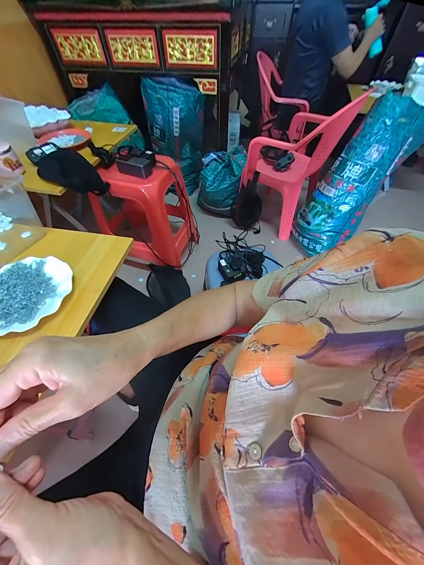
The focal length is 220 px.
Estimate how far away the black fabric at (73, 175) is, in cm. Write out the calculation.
Opposite edges: (39, 160), (108, 187)
True size ≈ 26.1 cm
Size in pixels = sqrt((108 - 39)^2 + (187 - 160)^2) = 74 px
Depth = focal length * true size / size in pixels = 220 * 26.1 / 74 = 77.6 cm
